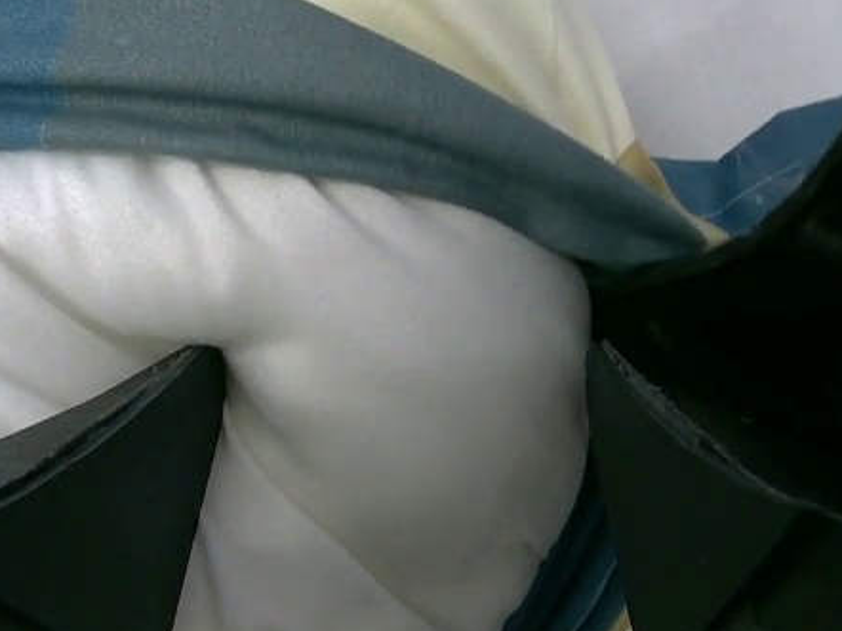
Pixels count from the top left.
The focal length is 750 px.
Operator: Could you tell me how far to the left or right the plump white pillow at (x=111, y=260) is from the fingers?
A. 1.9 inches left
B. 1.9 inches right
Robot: A
